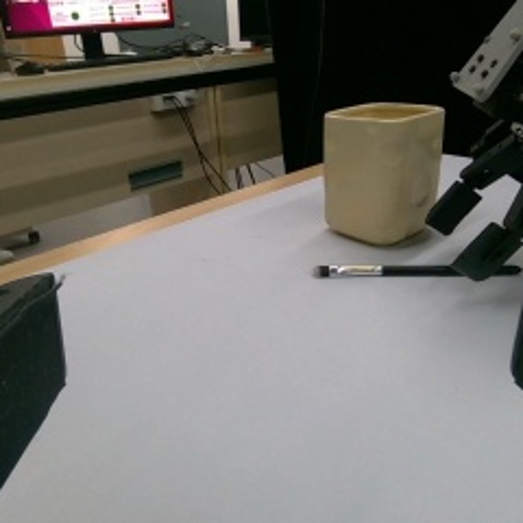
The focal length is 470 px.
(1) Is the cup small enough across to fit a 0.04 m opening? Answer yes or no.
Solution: No
